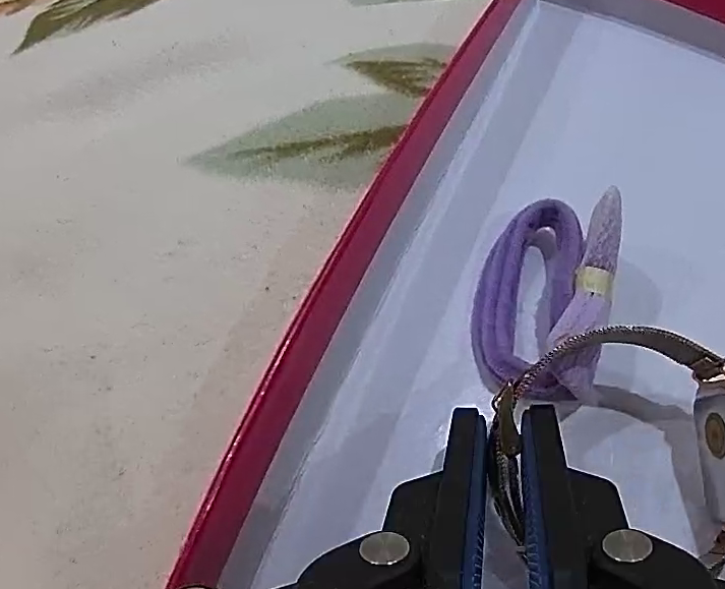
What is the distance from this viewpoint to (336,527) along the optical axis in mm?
128

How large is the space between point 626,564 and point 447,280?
0.309 ft

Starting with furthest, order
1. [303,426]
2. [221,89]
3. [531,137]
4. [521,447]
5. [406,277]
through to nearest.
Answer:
[221,89], [531,137], [406,277], [303,426], [521,447]

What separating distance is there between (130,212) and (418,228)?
0.10 m

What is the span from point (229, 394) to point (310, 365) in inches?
1.40

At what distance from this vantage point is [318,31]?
9.07 inches

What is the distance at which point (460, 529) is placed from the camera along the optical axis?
0.09 metres

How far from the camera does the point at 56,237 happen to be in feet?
0.63

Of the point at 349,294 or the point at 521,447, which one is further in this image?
the point at 349,294

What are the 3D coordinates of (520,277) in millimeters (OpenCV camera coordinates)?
(39, -4, 150)

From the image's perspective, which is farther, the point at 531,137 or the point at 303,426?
the point at 531,137

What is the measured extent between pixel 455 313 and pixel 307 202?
0.176 feet

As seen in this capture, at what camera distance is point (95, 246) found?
18.8 cm

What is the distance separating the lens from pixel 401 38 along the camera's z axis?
0.719ft

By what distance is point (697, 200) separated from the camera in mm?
163

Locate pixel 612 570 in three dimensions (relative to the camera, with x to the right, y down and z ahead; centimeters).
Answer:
(3.0, 3.6, 6.9)

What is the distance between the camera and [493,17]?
0.565ft

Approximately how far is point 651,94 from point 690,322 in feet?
0.28

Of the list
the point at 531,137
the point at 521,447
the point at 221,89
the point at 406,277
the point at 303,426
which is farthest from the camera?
the point at 221,89

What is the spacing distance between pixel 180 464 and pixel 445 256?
0.09 metres

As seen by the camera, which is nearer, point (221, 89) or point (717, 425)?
point (717, 425)

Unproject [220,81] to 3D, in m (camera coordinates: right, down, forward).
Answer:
(-0.056, -0.077, 0.221)

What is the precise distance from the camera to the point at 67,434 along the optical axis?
158 millimetres
